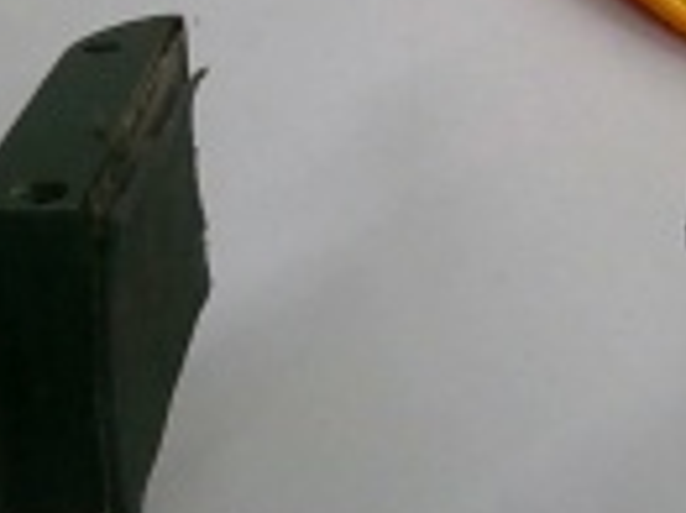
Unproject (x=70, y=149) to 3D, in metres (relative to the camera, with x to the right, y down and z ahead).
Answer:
(-0.020, -0.008, 0.084)

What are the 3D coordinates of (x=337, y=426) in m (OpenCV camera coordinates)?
(-0.001, 0.020, 0.141)

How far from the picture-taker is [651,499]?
14.7 centimetres

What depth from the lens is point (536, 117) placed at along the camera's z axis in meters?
0.171

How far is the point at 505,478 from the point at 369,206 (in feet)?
0.132

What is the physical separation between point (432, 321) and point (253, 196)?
29mm

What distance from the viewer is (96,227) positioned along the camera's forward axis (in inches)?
3.08

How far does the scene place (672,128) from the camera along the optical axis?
0.579 ft

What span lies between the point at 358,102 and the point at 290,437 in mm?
52

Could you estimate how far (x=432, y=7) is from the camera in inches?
6.96

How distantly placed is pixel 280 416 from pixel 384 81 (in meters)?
0.055

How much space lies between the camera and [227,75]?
162 mm

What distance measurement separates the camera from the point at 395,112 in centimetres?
16.6

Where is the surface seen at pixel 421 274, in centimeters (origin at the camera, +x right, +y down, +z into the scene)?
(1.1, 0.2, 15.4)

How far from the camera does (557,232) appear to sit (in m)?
0.162

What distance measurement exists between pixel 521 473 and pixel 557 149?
51mm

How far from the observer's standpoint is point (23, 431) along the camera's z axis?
0.082m

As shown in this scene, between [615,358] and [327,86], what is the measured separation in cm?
5.6
